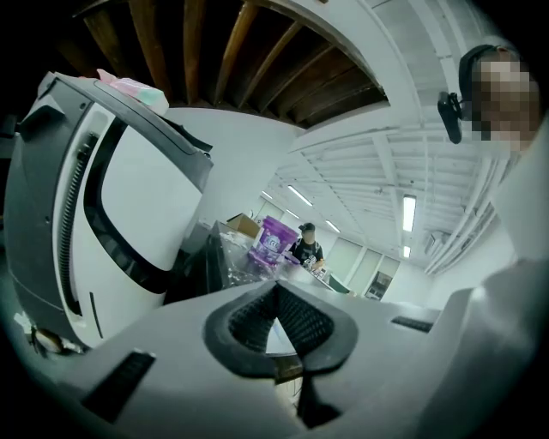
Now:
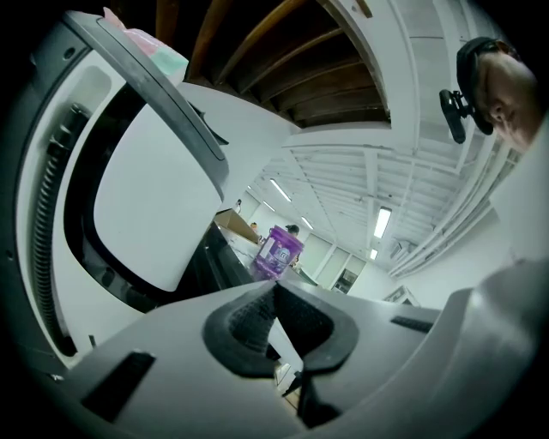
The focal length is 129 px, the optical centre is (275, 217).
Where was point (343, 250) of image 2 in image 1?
[375, 252]
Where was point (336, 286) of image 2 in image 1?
[371, 292]
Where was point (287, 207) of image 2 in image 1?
[311, 213]
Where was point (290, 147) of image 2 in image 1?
[299, 149]
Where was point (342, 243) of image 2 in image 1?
[373, 244]
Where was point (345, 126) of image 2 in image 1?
[345, 116]
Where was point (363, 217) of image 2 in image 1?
[389, 211]
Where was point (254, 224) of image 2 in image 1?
hidden
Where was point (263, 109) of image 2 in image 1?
[263, 118]
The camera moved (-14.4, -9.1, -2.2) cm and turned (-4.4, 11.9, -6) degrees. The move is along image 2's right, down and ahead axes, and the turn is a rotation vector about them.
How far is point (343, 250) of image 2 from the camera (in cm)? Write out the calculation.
In image 1: (375, 252)
Lens distortion: too large to triangulate
Depth by eye ≈ 513.5 cm
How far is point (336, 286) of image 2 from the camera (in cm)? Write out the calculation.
In image 1: (371, 292)
Lens distortion: too large to triangulate
Depth by eye ≈ 473.7 cm
